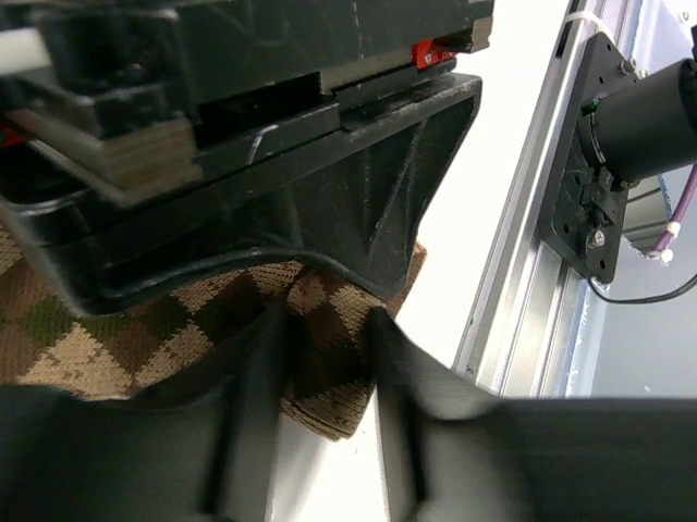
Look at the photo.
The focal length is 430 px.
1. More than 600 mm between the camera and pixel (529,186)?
nope
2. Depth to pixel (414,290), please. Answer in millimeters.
around 204 mm
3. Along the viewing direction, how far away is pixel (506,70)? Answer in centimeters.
around 27.8 cm
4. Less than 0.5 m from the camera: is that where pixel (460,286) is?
yep
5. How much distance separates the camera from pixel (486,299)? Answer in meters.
around 0.229 m
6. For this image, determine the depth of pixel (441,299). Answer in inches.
around 8.3 in
